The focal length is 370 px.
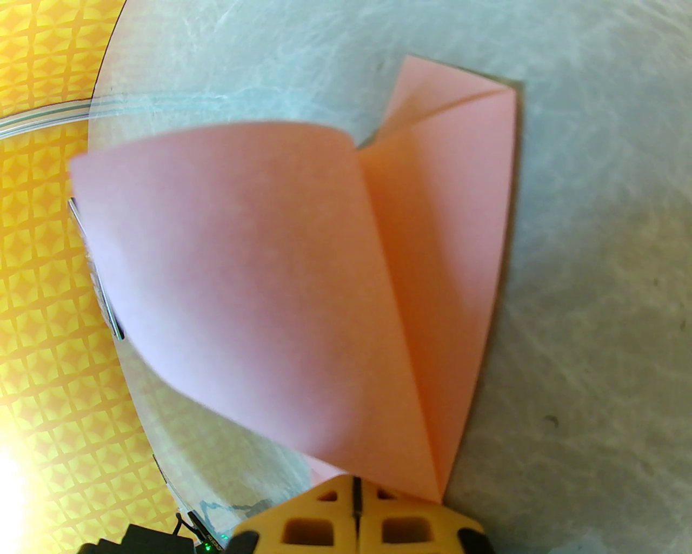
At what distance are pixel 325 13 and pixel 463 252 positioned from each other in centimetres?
6.1

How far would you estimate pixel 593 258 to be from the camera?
0.041m

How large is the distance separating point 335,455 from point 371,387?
20mm

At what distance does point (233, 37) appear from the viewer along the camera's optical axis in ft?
0.284

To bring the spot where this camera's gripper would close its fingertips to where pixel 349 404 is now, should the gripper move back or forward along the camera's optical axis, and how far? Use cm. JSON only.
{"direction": "back", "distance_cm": 1.9}

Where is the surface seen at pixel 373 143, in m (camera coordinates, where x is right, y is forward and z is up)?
(0.004, 0.061, 0.028)

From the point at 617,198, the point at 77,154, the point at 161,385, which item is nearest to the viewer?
the point at 617,198

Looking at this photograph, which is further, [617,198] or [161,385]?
[161,385]

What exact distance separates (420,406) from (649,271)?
4.8cm

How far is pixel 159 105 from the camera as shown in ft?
0.464

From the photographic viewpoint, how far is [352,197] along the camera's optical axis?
0.201ft

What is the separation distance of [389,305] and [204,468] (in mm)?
247

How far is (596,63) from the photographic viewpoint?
32 mm

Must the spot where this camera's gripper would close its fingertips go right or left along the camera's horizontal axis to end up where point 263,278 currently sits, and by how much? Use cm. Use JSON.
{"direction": "left", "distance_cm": 1.9}

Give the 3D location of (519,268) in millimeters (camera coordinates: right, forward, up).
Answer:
(25, 50, 5)

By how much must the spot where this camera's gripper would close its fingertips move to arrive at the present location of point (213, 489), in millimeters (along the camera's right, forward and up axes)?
(-113, 153, -103)

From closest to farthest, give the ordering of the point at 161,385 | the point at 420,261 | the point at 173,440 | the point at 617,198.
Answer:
the point at 617,198 → the point at 420,261 → the point at 161,385 → the point at 173,440

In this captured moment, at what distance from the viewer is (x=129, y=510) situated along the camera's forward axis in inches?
22.32

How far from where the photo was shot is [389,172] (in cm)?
6.0

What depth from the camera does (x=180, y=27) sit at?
11.4cm

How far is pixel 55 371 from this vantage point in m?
0.486

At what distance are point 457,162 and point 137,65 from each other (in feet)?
0.806

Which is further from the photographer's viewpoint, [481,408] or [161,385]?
[161,385]

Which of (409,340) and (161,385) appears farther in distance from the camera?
(161,385)

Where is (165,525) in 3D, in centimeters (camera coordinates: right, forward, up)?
(-44.1, 62.5, -53.1)

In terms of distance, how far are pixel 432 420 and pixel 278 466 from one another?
0.292ft

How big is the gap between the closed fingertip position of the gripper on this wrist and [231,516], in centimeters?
21.6
